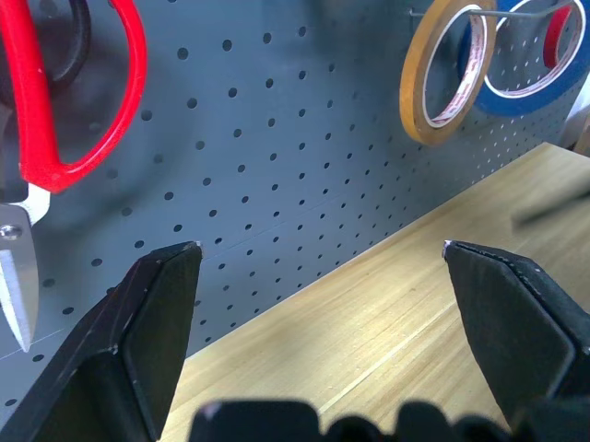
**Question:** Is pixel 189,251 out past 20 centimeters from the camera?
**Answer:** No.

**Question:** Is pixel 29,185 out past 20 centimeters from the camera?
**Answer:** No.

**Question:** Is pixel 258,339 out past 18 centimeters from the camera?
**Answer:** Yes.

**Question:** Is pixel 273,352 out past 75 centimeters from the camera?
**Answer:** No.

